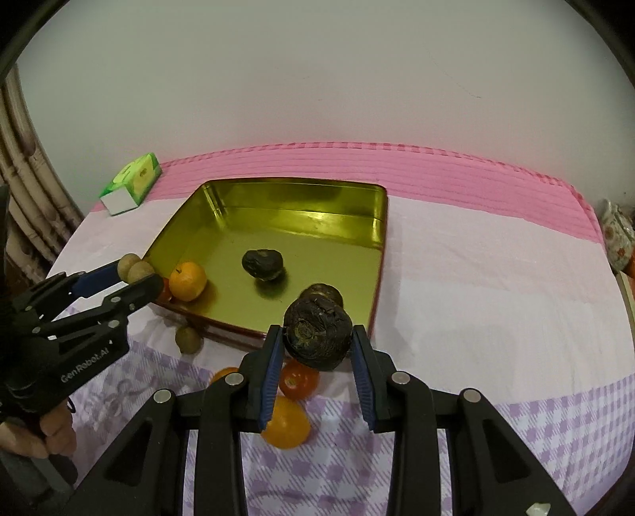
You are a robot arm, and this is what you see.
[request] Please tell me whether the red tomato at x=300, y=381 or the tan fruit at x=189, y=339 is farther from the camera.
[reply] In terms of distance to the camera, between the red tomato at x=300, y=381 and the tan fruit at x=189, y=339 the larger belongs to the tan fruit.
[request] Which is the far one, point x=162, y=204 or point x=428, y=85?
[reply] Of point x=162, y=204 and point x=428, y=85, the one farther from the camera is point x=162, y=204.
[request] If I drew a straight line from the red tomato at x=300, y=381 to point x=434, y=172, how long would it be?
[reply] Between the red tomato at x=300, y=381 and point x=434, y=172, the distance is 35 centimetres.
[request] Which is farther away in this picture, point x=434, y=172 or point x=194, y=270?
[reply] Given point x=434, y=172 and point x=194, y=270, the farther one from the lens is point x=434, y=172.
